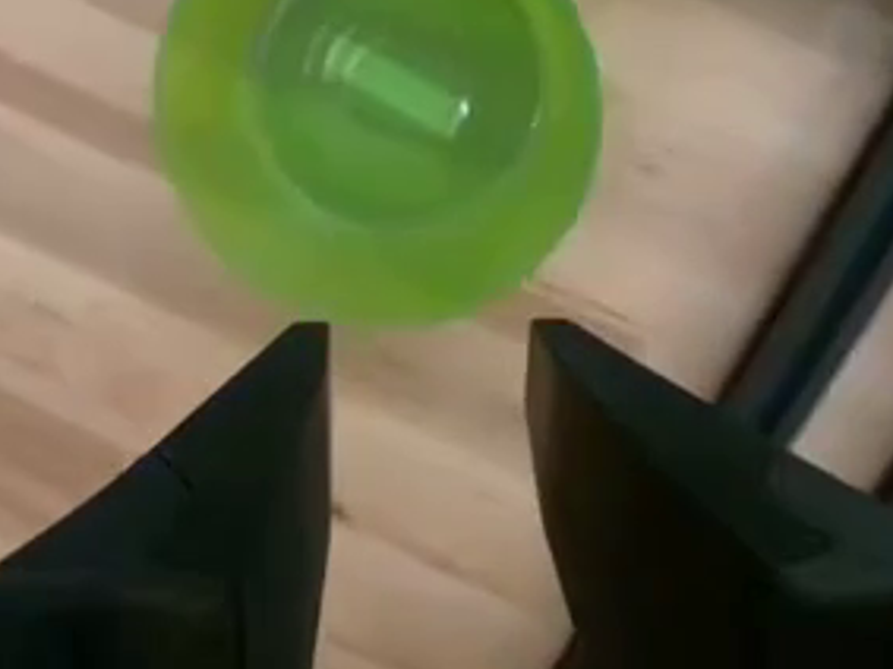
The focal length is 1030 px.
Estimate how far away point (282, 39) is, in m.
0.32
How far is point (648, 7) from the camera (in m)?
0.29
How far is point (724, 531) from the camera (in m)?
0.06
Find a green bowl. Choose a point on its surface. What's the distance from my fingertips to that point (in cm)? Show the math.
Where the fingertips would meet: at (443, 362), depth ≈ 10.9 cm
Green bowl: at (377, 137), depth ≈ 31.9 cm
Ahead = object depth - fingertip depth = 31.9 - 10.9 = 21.0 cm
Right of the fingertips ≈ 0.0 cm
Down from the fingertips ≈ -3.4 cm
Total distance = √(ahead² + right² + down²) = √(21.0² + 0.0² + (-3.4)²) = 21.3 cm
